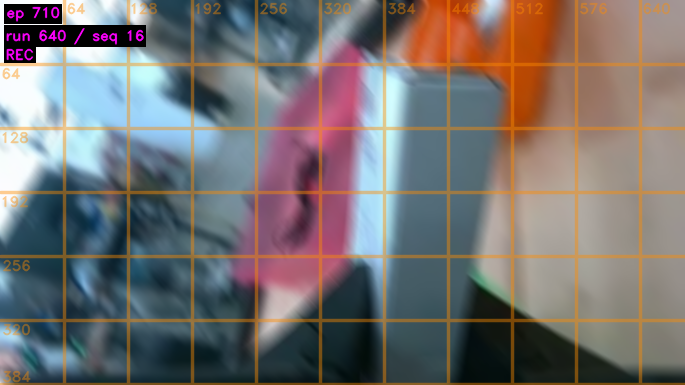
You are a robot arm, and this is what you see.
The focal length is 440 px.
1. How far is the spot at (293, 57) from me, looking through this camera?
13.8 feet
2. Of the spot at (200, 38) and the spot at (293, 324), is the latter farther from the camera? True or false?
false
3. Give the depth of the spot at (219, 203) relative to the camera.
13.3 feet
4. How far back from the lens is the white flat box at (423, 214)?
0.2 feet
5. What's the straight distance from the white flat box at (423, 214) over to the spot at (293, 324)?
0.1 feet
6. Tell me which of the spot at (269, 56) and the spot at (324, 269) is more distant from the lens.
the spot at (269, 56)
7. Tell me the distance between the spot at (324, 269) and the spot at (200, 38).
13.1 feet
